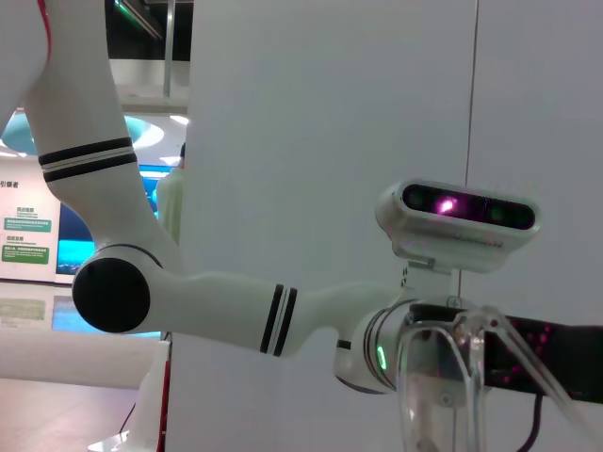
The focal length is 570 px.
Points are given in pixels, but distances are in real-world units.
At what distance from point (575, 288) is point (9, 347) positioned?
400.4 cm

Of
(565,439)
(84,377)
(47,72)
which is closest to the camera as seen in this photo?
(47,72)

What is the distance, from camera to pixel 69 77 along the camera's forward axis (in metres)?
0.440

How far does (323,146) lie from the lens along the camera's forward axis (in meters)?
0.792

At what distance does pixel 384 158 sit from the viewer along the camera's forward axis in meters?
0.779

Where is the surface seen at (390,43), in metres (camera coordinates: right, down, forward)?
(0.114, -0.255, 0.791)

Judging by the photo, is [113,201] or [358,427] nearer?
[113,201]

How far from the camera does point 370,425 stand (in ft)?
2.497

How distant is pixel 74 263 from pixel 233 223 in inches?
193.98

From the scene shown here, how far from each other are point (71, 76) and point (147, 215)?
0.125m

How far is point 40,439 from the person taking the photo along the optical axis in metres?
3.206

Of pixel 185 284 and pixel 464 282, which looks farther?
pixel 464 282

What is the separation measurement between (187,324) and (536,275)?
1.561 ft

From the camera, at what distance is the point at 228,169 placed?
0.808 metres

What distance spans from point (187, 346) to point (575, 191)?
1.833 feet

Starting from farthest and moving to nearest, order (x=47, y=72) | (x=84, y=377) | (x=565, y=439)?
(x=84, y=377), (x=565, y=439), (x=47, y=72)

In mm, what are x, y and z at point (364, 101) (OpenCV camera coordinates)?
(78, -176, 790)

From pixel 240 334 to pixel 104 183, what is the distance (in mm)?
167

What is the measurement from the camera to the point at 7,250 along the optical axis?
5.406 meters

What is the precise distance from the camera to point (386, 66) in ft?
2.591

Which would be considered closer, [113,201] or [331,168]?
[113,201]

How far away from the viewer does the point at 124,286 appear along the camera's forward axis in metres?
0.457

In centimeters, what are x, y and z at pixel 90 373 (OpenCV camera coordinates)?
(-137.6, 92.0, 365.0)
